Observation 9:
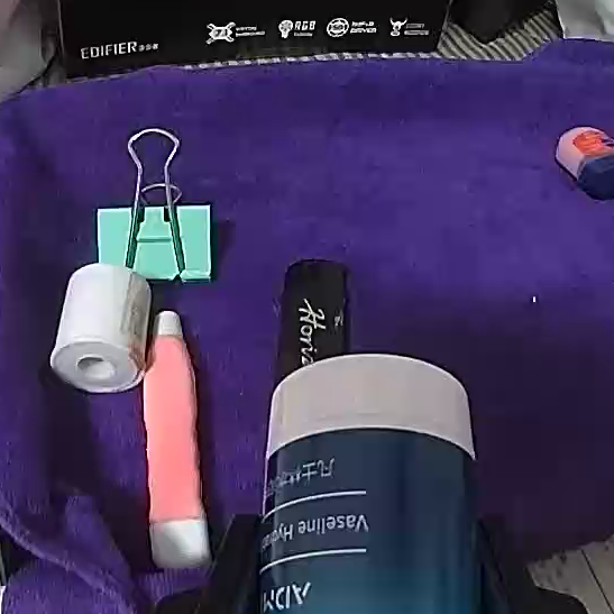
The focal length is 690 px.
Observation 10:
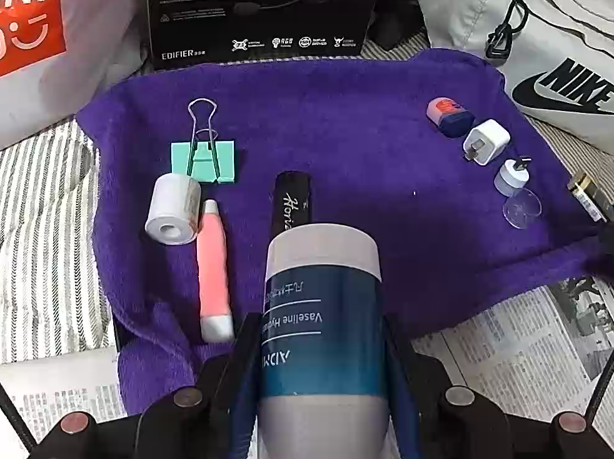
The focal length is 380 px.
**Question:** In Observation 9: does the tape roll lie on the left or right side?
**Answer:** Left.

